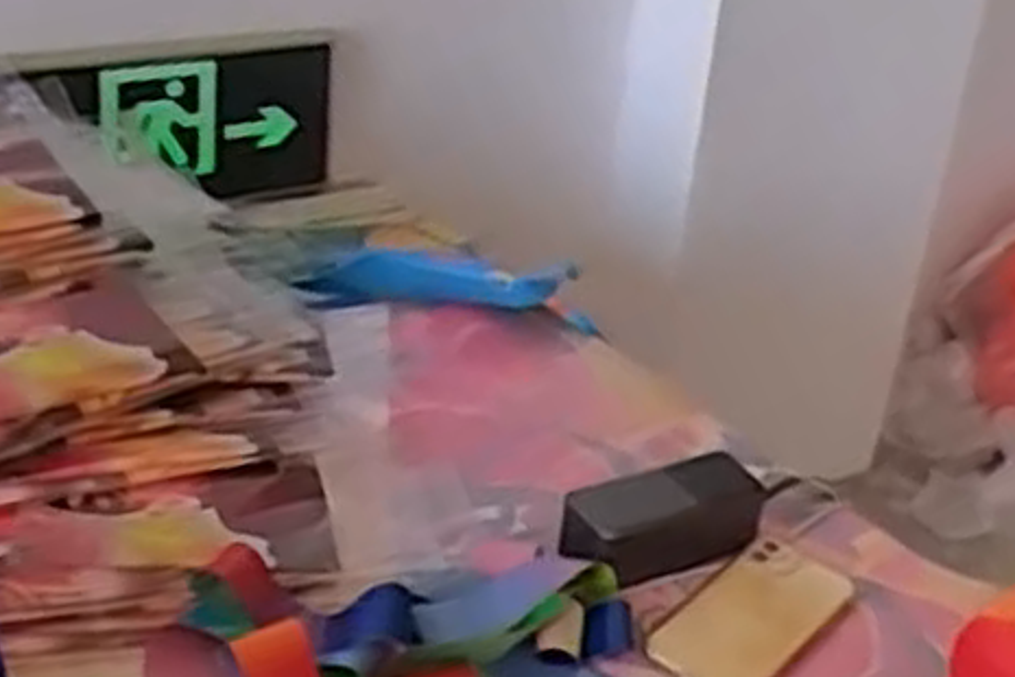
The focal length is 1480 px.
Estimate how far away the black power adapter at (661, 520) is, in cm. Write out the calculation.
Opposite edges: (558, 552), (765, 492)
True size ≈ 14.3 cm
Size in pixels = √((765 - 558)² + (552 - 492)²) = 216 px
Distance = focal length · true size / size in pixels = 1480 · 14.3 / 216 = 98.0 cm
